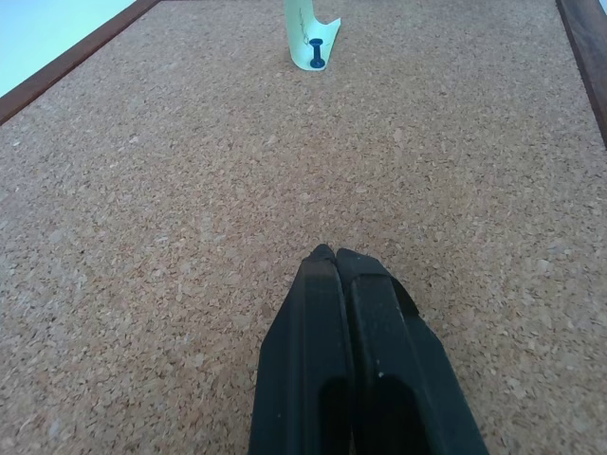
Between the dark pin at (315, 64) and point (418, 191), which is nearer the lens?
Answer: point (418, 191)
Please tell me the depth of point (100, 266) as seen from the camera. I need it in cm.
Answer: roughly 11.6 centimetres
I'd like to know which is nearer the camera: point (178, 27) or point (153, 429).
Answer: point (153, 429)
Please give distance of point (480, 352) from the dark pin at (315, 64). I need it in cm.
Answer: roughly 14.9 centimetres
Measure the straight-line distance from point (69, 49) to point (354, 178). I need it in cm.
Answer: roughly 21.3 centimetres
